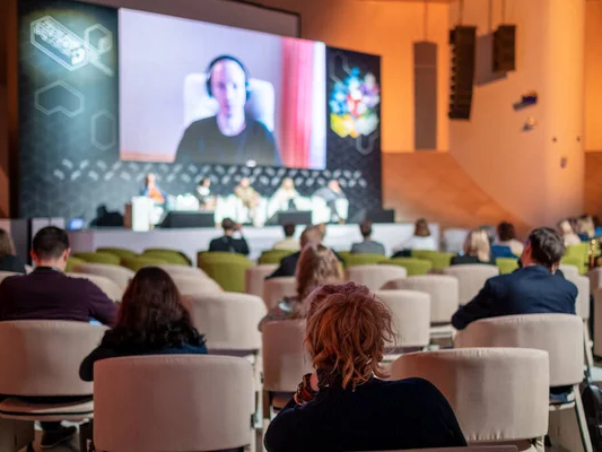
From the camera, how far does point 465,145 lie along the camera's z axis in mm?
17792

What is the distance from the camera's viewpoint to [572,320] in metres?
3.13

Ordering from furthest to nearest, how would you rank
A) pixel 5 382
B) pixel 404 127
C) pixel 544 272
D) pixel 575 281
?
pixel 404 127 > pixel 575 281 > pixel 544 272 > pixel 5 382

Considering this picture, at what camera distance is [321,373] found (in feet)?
5.40

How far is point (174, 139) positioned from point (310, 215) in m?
2.70

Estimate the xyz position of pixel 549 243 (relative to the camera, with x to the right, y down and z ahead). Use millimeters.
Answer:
(1105, 78, 3637)

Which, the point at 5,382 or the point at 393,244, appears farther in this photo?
the point at 393,244

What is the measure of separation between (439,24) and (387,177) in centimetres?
375

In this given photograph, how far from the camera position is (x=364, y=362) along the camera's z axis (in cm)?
162

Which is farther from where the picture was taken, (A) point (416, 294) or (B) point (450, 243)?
(B) point (450, 243)

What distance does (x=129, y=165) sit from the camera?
13272mm

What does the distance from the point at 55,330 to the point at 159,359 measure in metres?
0.89

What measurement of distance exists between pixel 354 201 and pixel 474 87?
140 inches

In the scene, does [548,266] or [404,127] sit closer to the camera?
[548,266]

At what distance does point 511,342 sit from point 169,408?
4.65ft

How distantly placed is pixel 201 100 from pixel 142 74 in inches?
46.1

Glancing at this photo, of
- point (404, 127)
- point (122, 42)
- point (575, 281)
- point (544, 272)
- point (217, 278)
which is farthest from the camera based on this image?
point (404, 127)

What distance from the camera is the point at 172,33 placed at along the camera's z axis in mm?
13796

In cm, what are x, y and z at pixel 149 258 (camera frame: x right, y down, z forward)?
(-131, 28, 711)

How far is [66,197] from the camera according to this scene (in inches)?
499

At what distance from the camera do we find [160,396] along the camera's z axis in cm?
226

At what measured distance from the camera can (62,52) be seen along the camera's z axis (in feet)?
41.4

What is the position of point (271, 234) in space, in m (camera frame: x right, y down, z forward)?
(-0.45, 0.13, 12.47)
